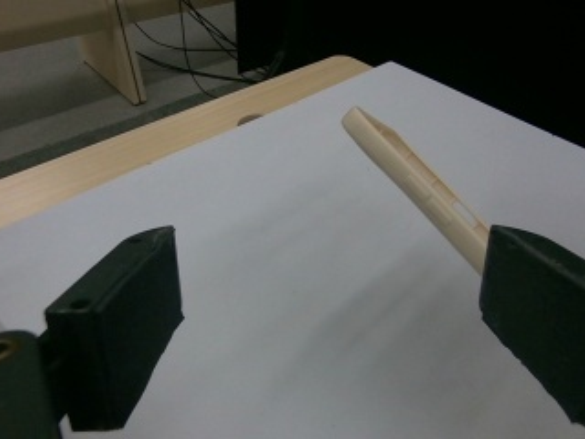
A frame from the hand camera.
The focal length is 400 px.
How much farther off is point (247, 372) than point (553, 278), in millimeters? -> Depth difference is 184 mm.
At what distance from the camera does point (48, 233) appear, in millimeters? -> Maybe 332 mm.
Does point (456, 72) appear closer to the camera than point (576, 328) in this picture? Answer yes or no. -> No.
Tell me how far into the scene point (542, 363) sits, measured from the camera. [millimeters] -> I'd say 78 mm.
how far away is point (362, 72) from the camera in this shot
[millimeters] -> Estimated at 606 mm.
